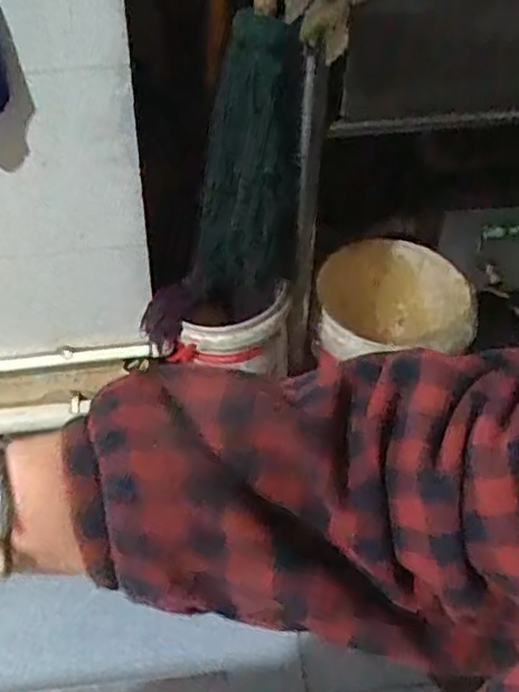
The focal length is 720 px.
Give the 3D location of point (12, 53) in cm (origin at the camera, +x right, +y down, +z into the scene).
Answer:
(-31.2, -37.0, 89.7)

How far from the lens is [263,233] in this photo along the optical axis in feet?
4.140

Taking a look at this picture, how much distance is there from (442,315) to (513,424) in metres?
1.457

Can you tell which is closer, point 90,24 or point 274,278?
point 90,24

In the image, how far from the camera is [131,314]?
4.154 ft

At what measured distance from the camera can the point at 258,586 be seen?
0.285 meters

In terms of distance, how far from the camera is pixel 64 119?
0.987 m

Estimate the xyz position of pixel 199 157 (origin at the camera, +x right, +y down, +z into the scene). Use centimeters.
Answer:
(-10.2, -31.9, 121.5)

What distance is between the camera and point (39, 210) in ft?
3.499

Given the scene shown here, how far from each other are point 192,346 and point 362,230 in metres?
0.541

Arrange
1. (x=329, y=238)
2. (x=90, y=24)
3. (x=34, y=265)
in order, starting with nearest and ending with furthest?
(x=90, y=24) < (x=34, y=265) < (x=329, y=238)

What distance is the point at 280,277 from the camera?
1.377 meters

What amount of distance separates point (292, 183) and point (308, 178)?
0.053 metres

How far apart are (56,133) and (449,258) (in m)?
0.947

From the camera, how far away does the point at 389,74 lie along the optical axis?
3.517 feet

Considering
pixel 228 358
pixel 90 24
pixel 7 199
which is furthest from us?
pixel 228 358

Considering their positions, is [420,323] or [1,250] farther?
[420,323]

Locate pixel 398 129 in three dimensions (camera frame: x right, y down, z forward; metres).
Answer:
(0.228, -0.356, 1.206)

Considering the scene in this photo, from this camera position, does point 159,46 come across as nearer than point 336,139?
Yes

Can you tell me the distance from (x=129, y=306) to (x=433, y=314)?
76.5 centimetres

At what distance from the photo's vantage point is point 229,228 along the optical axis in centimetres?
125.5

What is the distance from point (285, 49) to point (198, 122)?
0.611 ft

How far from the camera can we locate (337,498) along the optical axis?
28.9 centimetres
